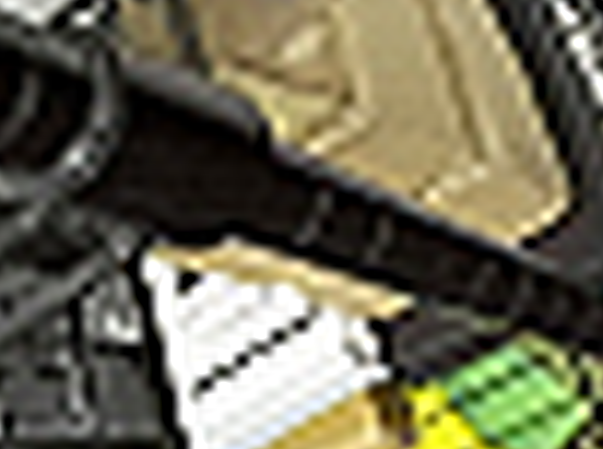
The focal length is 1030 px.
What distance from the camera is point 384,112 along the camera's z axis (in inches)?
21.79

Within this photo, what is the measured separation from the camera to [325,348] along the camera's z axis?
604 mm

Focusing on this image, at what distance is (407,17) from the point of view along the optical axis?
2.103 feet

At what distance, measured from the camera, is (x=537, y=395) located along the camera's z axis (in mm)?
782

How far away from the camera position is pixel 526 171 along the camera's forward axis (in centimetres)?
64.0

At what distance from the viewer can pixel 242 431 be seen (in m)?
0.632

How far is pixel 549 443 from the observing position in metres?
0.779

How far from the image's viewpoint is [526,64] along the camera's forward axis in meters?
0.777
